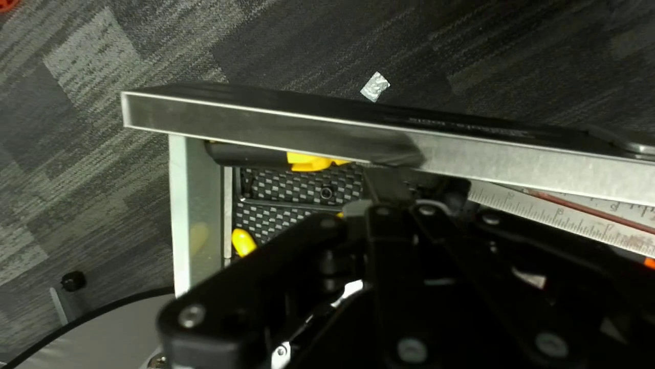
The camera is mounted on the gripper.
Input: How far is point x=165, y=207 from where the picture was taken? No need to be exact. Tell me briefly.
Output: 122 centimetres from the camera.
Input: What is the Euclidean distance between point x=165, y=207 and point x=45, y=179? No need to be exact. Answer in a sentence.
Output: It's about 46 centimetres.
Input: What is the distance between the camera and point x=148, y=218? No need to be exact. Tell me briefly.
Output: Roughly 125 centimetres from the viewpoint.
